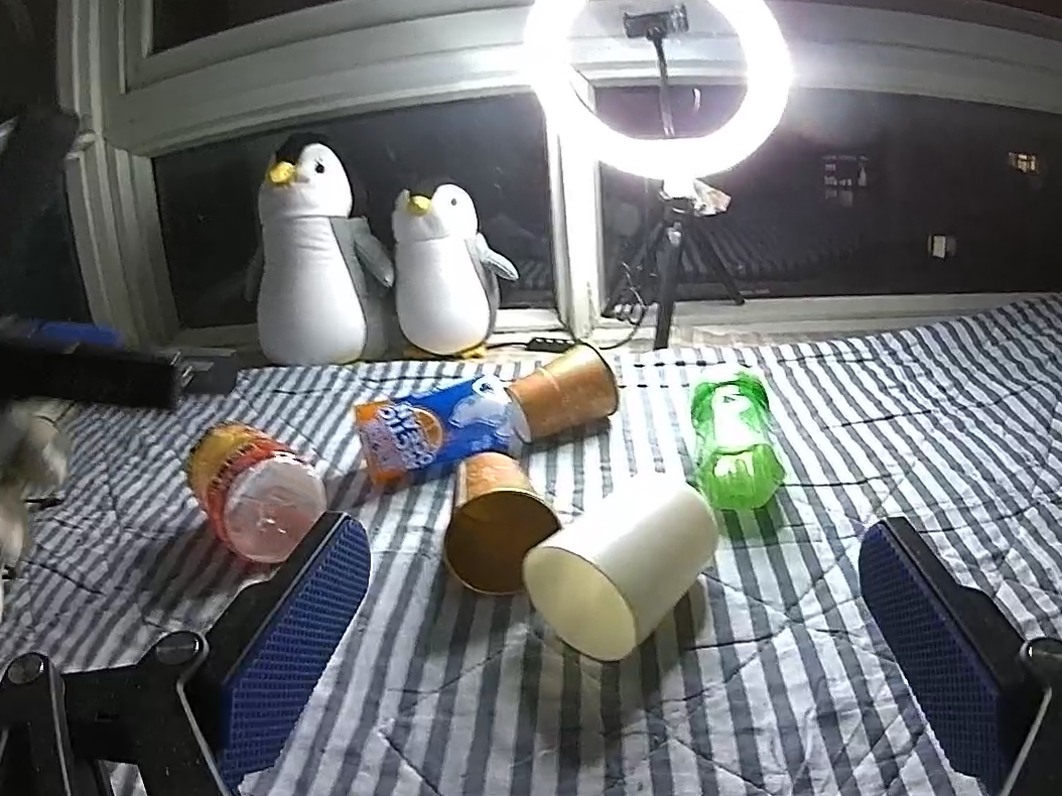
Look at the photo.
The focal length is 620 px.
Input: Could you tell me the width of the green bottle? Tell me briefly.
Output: Somewhere near 51 mm.
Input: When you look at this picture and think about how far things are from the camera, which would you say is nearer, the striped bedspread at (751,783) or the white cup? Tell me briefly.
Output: Going with the striped bedspread.
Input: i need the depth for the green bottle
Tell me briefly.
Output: Somewhere near 425 mm.
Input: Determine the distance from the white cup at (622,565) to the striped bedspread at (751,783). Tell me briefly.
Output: ~129 mm
